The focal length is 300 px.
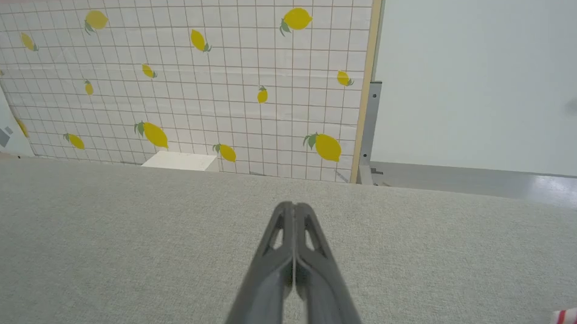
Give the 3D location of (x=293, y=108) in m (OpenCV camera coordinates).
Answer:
(0.015, -0.159, 0.909)

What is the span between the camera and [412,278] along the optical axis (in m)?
0.276

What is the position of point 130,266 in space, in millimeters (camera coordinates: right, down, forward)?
(-157, 104, 287)

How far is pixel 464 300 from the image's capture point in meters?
0.254

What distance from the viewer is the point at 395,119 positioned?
1048 millimetres

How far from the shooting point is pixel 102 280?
0.886ft

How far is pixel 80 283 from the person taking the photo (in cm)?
26.8

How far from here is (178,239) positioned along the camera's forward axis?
12.72 inches

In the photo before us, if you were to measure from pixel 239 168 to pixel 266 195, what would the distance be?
0.628 m

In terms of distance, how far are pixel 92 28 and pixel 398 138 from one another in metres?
1.044

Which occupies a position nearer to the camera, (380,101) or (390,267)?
(390,267)

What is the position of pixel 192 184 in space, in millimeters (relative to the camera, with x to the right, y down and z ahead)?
(-142, 33, 440)

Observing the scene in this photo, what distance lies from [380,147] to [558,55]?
571 mm

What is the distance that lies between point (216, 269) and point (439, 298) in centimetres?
20.5

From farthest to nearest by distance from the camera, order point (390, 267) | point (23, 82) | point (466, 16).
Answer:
point (23, 82) → point (466, 16) → point (390, 267)

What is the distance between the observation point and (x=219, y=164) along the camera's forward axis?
40.99 inches

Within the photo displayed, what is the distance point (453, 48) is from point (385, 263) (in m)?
0.868

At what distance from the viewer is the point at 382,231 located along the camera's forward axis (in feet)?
1.117

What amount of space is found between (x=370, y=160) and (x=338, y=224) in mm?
817

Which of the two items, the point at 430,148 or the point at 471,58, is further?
the point at 430,148

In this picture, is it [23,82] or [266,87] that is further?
[23,82]

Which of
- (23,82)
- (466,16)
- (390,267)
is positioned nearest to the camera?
(390,267)

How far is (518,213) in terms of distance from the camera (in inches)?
15.36
